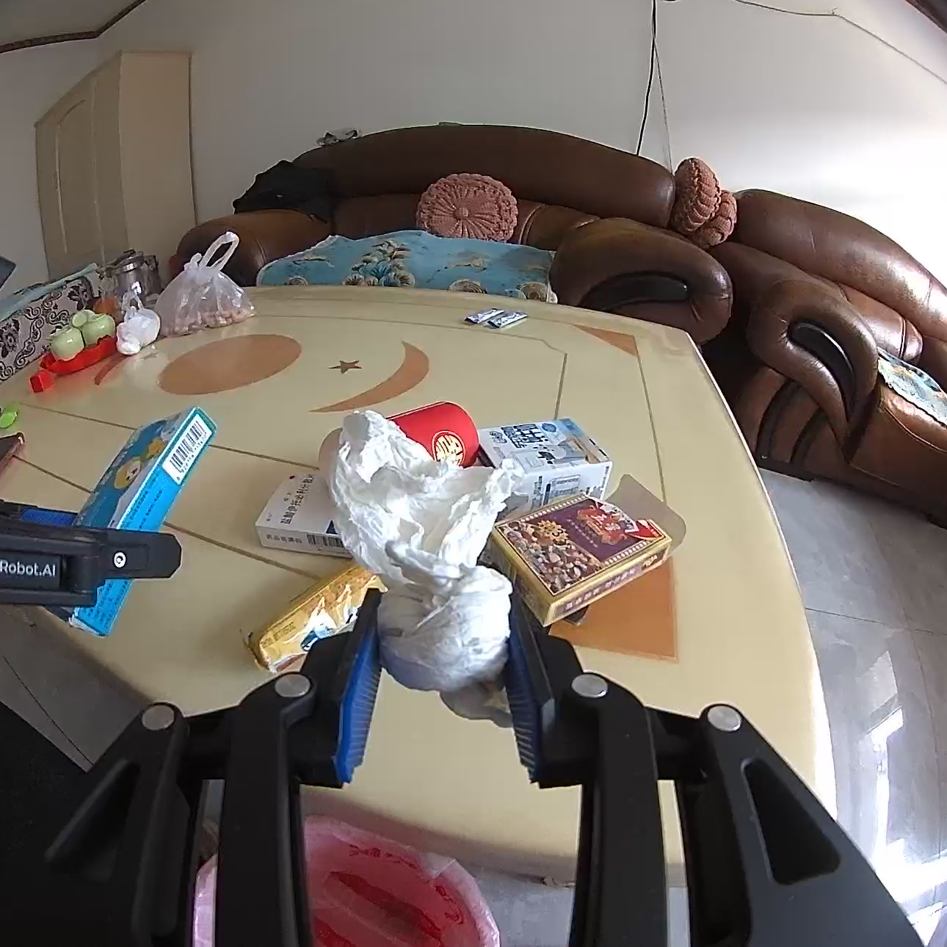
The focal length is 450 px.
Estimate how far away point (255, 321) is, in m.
0.674
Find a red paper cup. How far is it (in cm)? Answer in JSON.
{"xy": [448, 433], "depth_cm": 27.8}
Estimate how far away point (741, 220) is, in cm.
122.8
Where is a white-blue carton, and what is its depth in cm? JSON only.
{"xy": [550, 455], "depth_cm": 29.6}
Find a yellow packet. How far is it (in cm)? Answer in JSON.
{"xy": [308, 617], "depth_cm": 21.6}
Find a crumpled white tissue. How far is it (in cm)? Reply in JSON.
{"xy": [440, 549], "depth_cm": 12.1}
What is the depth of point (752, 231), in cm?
121.4
